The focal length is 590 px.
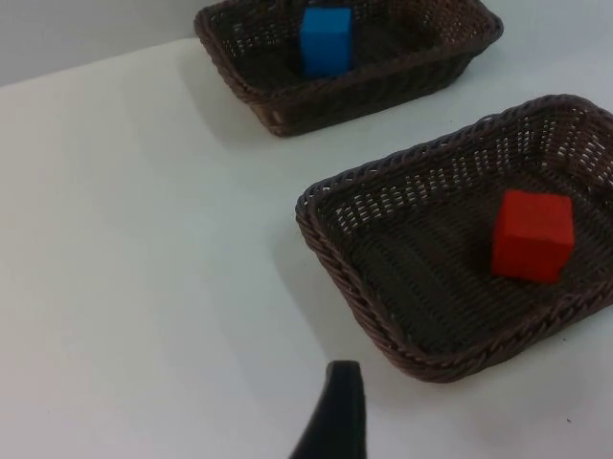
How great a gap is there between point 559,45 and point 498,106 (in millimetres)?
147

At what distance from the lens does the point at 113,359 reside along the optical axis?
0.445 meters

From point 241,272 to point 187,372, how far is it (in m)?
0.098

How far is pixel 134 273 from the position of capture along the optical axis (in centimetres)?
49.8

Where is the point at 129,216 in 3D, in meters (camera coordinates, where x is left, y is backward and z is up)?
(0.166, -0.541, 0.022)

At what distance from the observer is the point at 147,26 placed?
2.314 ft

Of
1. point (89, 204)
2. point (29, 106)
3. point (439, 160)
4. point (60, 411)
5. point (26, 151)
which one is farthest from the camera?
point (29, 106)

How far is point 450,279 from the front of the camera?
1.535 ft

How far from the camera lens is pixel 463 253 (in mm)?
485

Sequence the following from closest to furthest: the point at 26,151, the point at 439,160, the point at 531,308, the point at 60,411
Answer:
the point at 60,411 → the point at 531,308 → the point at 439,160 → the point at 26,151

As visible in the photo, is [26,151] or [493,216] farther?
[26,151]

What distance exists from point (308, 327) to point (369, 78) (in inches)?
9.78

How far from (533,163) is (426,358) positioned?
0.265m

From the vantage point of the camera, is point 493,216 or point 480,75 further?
point 480,75

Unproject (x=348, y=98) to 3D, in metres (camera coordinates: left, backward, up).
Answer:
(-0.037, -0.579, 0.140)

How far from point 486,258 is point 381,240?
0.281 feet

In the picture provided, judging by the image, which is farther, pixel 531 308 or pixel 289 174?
pixel 289 174

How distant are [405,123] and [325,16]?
141 millimetres

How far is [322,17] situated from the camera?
24.42 inches

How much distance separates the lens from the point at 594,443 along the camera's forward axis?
393mm

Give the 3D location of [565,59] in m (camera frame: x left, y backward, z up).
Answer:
(-0.293, -0.680, 0.207)

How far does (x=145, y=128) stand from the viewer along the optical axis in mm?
623

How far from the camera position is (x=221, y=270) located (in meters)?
0.497
